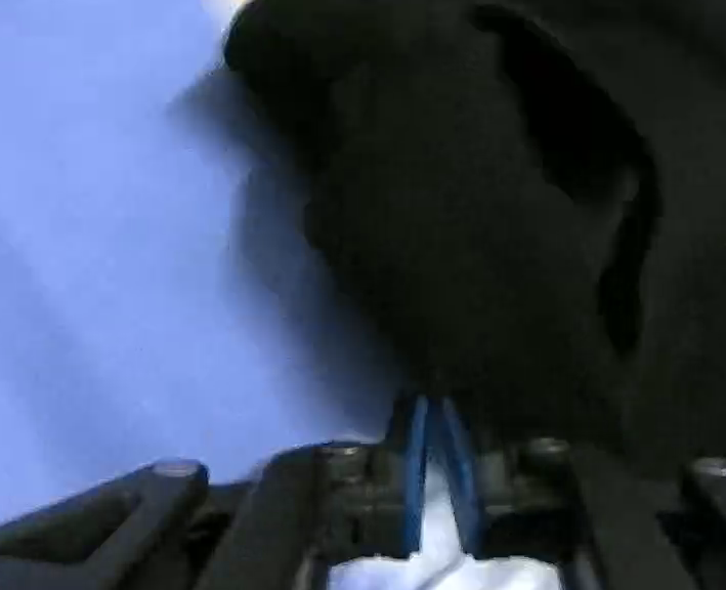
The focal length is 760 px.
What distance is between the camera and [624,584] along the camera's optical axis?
6.8 cm

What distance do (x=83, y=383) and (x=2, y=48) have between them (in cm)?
11.6

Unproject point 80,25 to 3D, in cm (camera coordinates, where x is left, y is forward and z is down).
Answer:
(9.8, 23.7, -8.9)

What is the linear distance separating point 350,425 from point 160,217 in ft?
0.266

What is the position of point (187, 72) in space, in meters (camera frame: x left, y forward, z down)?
(0.060, 0.244, -0.073)

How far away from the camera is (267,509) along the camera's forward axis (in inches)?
3.35

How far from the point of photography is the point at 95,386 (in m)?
0.189

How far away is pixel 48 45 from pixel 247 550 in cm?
20.7

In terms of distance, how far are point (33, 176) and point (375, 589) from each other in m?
0.149

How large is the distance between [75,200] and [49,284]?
28 mm

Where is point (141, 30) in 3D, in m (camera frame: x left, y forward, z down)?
(0.078, 0.245, -0.089)

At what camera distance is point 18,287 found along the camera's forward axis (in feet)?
0.631

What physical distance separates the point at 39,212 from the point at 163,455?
0.253 feet

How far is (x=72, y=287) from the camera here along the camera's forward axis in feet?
0.652

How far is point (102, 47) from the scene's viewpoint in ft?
0.773

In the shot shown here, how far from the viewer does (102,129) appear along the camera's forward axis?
0.224m

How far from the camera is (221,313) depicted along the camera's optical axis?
0.701 ft

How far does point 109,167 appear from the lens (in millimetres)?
219
